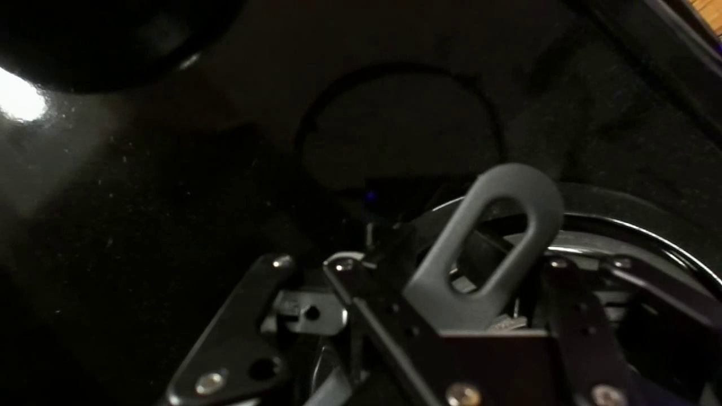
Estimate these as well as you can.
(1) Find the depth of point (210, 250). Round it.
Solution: 22 cm.
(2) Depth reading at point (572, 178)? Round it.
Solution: 20 cm.
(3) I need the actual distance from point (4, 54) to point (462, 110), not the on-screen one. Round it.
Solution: 25 cm.
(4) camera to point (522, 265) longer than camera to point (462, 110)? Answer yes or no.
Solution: No.
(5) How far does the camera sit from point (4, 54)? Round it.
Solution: 23 cm.
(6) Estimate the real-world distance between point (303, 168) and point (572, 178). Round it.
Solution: 13 cm.
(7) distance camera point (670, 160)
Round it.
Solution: 20 cm.
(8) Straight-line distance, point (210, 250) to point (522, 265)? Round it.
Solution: 16 cm.
